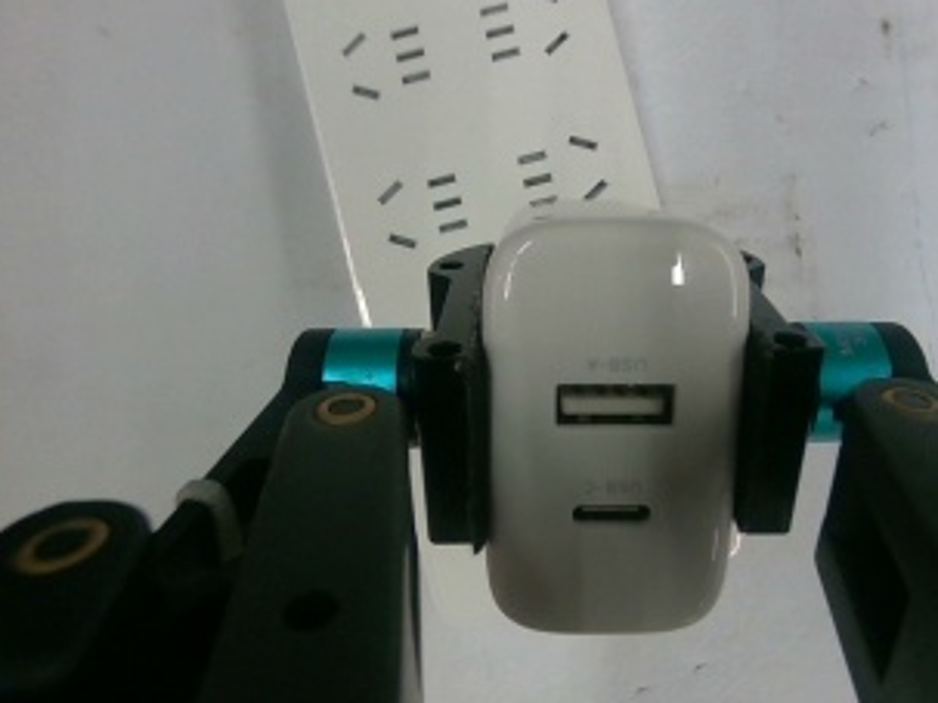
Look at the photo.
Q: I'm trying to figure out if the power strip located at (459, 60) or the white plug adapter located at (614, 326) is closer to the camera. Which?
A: the white plug adapter
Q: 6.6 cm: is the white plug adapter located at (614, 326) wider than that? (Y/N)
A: N
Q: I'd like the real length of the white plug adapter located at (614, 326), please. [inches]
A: 2.3 in
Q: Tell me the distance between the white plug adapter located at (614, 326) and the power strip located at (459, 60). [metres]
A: 0.123 m
